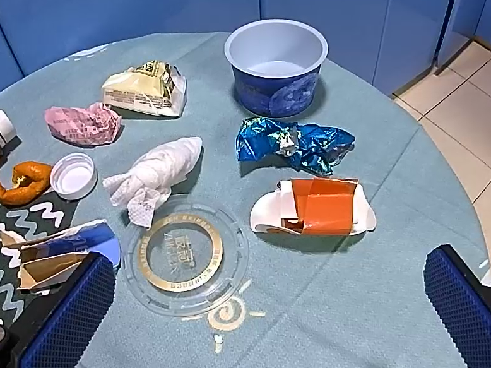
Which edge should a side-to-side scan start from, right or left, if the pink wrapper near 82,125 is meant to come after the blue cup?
Right.

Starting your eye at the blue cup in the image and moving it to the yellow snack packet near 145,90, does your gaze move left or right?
Left.

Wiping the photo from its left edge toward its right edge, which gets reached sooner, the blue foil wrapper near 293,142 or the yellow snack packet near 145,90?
The yellow snack packet.

